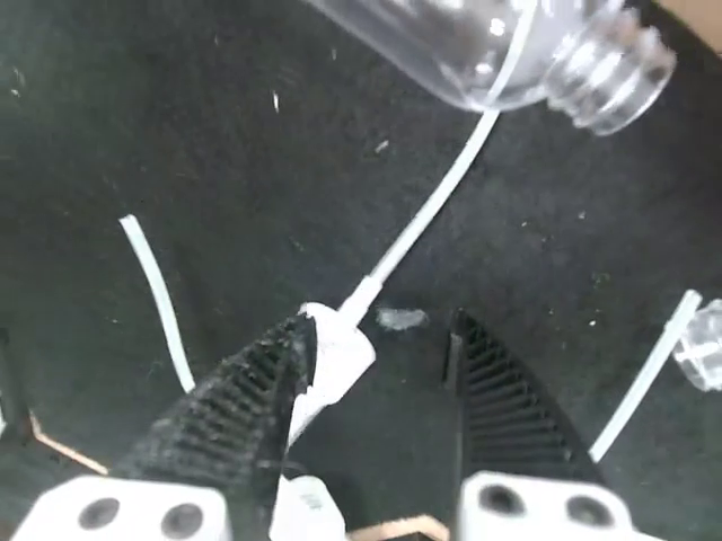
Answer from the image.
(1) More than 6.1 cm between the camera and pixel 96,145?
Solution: Yes
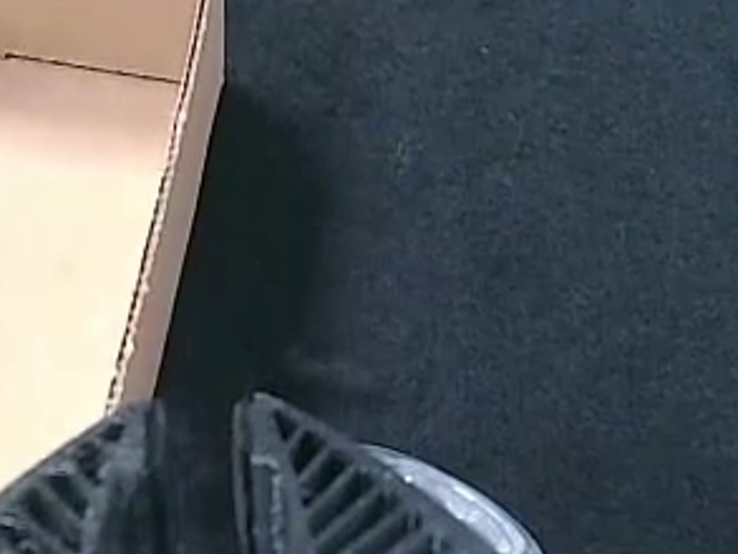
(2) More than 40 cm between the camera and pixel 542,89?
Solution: No
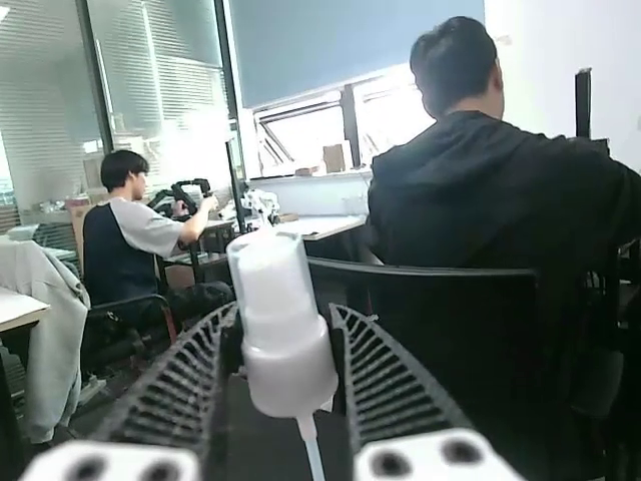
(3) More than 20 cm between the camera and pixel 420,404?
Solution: No
